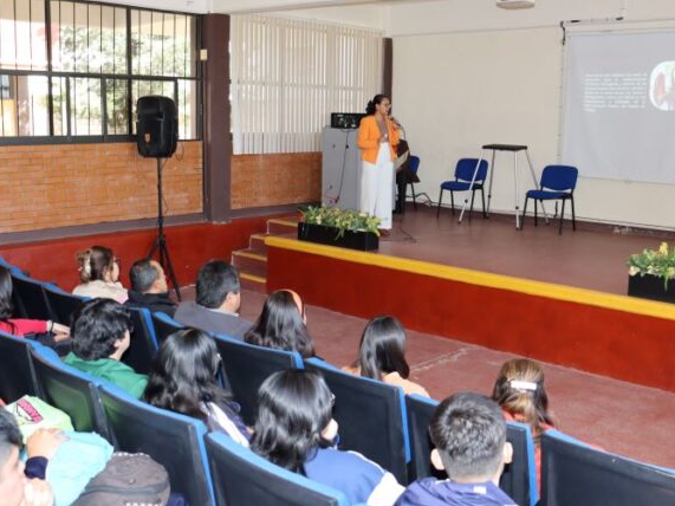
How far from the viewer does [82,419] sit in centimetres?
288

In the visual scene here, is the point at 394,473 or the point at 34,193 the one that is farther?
the point at 34,193

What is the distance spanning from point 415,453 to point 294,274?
532 centimetres

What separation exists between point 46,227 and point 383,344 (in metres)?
5.69

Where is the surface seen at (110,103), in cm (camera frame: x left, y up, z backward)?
(238, 157, -852)

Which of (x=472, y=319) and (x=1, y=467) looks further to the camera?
(x=472, y=319)

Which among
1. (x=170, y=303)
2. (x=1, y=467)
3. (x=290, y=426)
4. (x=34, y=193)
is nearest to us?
(x=1, y=467)

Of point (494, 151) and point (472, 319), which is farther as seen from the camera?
point (494, 151)

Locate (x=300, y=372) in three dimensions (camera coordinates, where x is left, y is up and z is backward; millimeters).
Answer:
(111, -363, -2454)

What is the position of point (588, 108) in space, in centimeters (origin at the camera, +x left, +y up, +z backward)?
(-306, 177, -984)

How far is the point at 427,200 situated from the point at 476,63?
2046 millimetres

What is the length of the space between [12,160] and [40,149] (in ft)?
0.99

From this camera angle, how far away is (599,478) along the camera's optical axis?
8.43ft

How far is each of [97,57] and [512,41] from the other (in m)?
5.23

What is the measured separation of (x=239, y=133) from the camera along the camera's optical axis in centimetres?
968

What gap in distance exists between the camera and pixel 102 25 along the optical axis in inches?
329

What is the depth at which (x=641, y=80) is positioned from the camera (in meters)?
9.37

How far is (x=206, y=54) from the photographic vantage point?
9156mm

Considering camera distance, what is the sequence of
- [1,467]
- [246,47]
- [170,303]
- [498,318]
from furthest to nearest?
1. [246,47]
2. [498,318]
3. [170,303]
4. [1,467]

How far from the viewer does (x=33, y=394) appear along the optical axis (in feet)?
10.7

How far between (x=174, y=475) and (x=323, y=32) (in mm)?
8750

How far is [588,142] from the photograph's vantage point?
389 inches

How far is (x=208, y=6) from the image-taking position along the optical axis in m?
9.07
